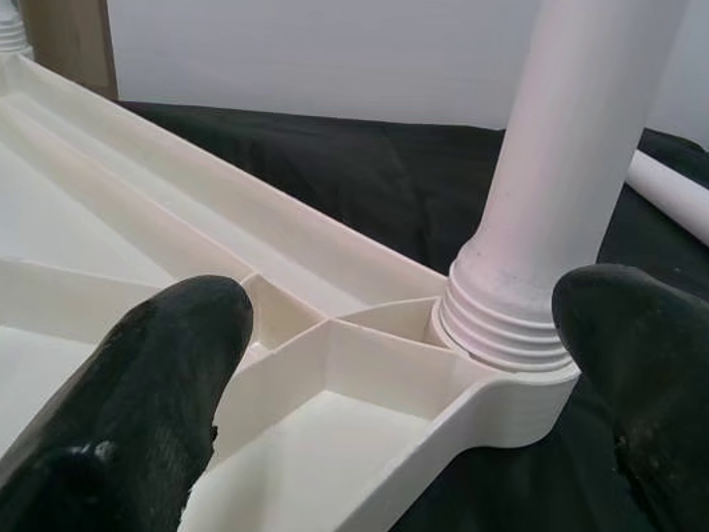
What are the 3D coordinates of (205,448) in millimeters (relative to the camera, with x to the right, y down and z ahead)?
(-22, 27, 82)

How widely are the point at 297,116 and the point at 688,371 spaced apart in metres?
0.47

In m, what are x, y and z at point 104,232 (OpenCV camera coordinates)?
(-0.126, -0.017, 0.271)

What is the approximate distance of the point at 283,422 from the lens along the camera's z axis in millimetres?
187

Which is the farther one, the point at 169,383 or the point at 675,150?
the point at 675,150

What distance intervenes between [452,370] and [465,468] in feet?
0.12

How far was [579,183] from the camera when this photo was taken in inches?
5.45

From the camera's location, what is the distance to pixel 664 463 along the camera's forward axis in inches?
2.80

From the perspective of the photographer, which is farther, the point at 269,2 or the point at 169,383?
the point at 269,2

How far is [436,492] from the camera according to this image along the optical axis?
17.3cm

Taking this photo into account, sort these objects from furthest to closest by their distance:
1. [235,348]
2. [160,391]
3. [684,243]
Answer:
[684,243] > [235,348] > [160,391]

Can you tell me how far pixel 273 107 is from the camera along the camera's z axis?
507 millimetres

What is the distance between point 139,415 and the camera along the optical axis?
0.208 feet

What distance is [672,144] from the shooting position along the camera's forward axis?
487 mm

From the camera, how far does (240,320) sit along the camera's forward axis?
97 millimetres

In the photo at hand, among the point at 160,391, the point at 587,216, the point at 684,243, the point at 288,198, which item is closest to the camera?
the point at 160,391

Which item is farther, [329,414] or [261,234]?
[261,234]

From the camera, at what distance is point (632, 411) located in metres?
0.08

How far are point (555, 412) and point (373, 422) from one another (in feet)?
0.20

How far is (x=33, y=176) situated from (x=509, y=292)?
0.29 m

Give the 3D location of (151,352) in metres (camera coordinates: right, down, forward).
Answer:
(-0.026, 0.011, 0.069)

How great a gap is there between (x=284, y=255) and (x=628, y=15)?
0.18m

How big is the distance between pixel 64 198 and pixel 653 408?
30.4 centimetres
